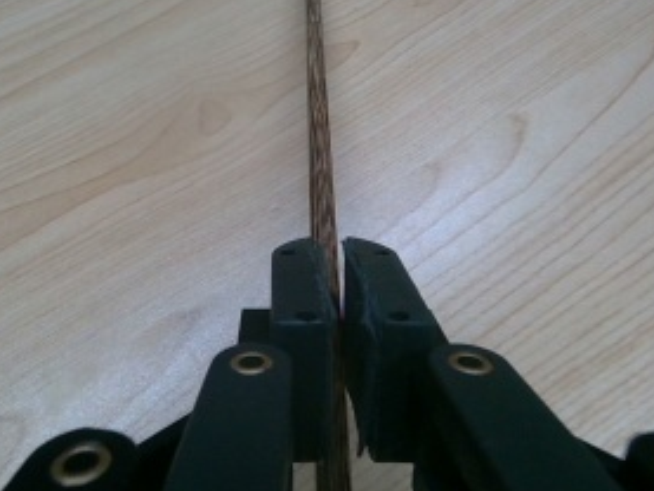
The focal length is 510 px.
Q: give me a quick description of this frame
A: A black two-finger gripper is positioned around a thin dark brown stick over a light wood-grain surface.
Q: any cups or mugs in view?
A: No, there are no cups or mugs in view.
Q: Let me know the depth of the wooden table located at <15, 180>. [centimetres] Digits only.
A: 15.5
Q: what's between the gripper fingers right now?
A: a thin brown stick, like a chopstick
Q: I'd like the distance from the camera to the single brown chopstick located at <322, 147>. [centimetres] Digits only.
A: 15.5
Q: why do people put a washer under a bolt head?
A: It spreads the clamping load and protects the surface underneath.
